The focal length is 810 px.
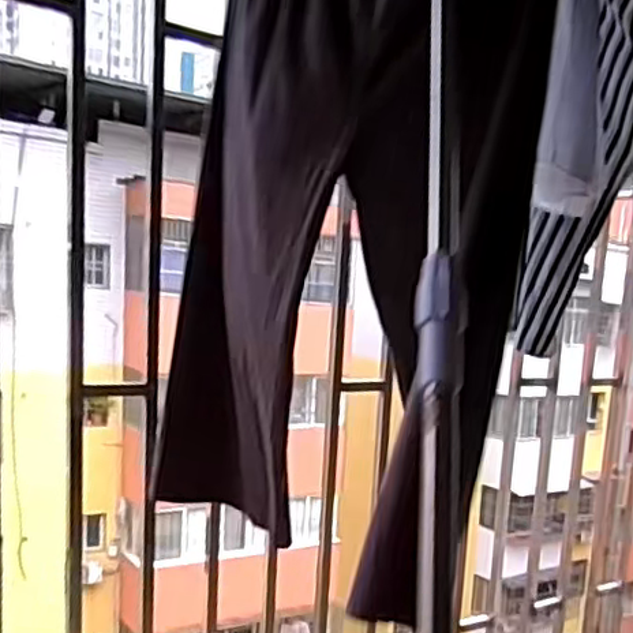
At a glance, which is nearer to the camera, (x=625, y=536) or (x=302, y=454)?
(x=302, y=454)

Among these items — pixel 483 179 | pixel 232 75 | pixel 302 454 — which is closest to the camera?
pixel 483 179

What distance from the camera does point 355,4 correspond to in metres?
0.833

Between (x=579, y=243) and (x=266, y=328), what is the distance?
33.92 inches

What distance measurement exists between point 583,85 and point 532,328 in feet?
1.836

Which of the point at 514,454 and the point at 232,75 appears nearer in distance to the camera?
the point at 232,75

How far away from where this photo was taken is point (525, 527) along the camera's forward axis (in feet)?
6.417

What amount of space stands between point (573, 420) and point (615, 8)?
0.989 m

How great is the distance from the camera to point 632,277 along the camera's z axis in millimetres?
2099

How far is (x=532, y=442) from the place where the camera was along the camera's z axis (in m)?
1.941

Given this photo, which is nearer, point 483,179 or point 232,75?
point 483,179

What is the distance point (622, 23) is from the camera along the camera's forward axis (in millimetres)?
1519

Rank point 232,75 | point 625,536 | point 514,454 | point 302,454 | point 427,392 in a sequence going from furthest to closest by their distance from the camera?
point 625,536 → point 514,454 → point 302,454 → point 232,75 → point 427,392

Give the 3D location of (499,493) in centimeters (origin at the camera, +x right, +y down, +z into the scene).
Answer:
(45.1, 43.3, 190.3)

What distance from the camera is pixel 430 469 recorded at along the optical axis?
50.9 cm

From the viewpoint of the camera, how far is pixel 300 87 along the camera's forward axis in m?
0.855

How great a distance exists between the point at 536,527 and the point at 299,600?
0.723 m

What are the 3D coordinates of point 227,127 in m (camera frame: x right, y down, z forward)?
(-0.096, -0.207, 0.957)

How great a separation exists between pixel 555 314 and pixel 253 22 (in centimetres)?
91.7

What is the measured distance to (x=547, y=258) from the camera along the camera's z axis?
157.0cm

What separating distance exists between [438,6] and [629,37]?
3.303 ft

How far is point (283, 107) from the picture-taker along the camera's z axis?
0.871m

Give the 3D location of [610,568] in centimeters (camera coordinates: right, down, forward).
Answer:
(87.3, 74.5, 224.7)
